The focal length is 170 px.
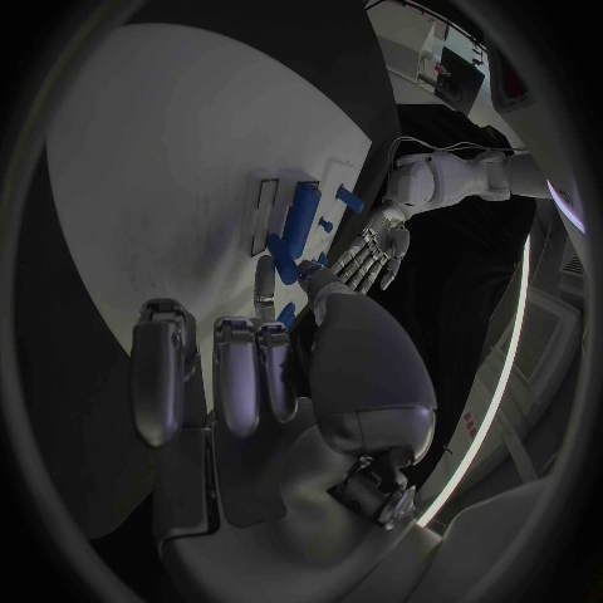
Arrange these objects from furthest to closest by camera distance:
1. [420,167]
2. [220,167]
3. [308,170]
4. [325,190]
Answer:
[420,167]
[325,190]
[308,170]
[220,167]

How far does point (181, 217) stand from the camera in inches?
3.19

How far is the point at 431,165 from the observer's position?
0.899ft

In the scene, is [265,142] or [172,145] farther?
[265,142]

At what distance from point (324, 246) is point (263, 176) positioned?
0.817 ft

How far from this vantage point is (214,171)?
0.271 ft

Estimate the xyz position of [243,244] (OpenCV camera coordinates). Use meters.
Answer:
(-0.048, -0.040, 0.142)

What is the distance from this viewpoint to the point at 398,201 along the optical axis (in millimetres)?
320

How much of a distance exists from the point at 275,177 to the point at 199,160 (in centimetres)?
6.0

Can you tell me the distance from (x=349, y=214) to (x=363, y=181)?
0.076 meters

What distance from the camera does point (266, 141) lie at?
0.099m

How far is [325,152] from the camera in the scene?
0.535 feet

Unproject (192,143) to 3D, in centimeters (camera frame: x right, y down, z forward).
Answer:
(-5.4, -6.5, 6.3)

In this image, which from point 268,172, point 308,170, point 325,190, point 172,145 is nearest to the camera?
point 172,145

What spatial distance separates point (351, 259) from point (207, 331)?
0.300 meters

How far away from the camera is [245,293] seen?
187 mm

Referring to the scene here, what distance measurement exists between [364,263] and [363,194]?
0.582ft

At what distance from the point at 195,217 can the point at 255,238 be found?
5.6 cm

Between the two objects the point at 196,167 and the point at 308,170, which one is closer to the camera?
the point at 196,167

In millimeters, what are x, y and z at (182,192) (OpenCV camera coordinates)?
(-63, -48, 74)

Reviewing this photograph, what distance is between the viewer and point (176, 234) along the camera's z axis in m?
0.084

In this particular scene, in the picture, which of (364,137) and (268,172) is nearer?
(268,172)

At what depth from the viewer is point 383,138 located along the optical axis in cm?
30.1
